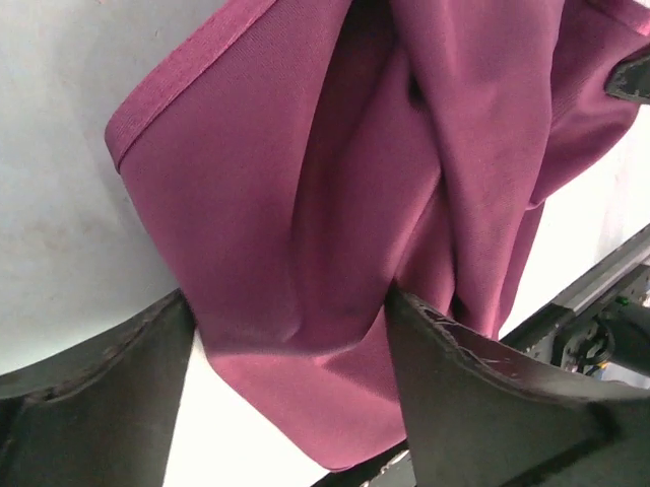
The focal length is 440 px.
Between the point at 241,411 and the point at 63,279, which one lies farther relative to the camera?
the point at 241,411

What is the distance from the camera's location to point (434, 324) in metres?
0.108

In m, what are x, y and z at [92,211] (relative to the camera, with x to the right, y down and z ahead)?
(-0.067, -0.009, 0.121)

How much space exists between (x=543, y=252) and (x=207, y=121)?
29.7 centimetres

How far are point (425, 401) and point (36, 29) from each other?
5.07 inches

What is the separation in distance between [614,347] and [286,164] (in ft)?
1.452

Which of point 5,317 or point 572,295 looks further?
point 572,295

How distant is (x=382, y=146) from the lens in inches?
5.40

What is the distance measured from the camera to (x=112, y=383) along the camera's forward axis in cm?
7.8

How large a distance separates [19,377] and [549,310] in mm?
395

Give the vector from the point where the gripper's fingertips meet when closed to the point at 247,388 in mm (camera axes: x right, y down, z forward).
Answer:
(-16, 36, 14)

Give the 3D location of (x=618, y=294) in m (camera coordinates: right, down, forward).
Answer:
(0.289, 0.051, 0.453)

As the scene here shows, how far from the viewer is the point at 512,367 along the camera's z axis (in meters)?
0.082

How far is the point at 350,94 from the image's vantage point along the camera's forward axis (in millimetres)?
138

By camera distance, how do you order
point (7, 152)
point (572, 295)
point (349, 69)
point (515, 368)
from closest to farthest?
point (515, 368), point (7, 152), point (349, 69), point (572, 295)

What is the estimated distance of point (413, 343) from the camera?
10.9 centimetres

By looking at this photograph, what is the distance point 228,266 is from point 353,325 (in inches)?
1.78

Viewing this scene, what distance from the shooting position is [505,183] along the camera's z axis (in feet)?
0.503

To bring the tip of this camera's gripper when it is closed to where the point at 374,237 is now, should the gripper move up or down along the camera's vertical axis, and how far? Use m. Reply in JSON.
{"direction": "up", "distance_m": 0.020}

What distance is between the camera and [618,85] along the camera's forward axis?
8.54 inches

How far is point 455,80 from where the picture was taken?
0.433ft

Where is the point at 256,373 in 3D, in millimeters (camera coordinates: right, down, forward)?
(-26, 48, 160)

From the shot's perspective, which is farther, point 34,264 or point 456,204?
point 456,204

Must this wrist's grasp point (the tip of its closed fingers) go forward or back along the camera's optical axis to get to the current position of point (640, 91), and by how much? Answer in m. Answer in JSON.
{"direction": "forward", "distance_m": 0.066}

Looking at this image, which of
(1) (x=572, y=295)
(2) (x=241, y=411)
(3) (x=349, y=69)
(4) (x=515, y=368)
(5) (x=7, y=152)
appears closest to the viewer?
(4) (x=515, y=368)

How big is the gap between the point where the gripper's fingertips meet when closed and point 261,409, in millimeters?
53

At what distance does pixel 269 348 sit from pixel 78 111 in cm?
8.9
